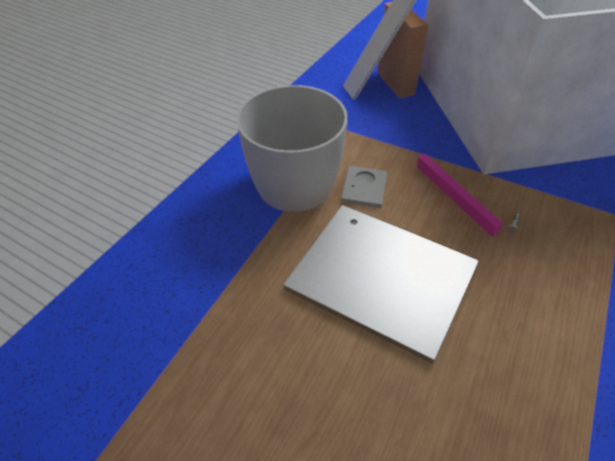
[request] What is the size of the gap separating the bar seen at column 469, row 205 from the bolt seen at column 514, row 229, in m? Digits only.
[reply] 0.012
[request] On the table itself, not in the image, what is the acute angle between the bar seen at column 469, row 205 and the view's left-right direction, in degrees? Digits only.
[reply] 60
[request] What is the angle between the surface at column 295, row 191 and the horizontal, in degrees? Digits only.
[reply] 81
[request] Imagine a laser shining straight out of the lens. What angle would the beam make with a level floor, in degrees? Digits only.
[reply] 50
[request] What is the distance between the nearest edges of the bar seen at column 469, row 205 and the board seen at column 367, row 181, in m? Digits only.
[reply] 0.050
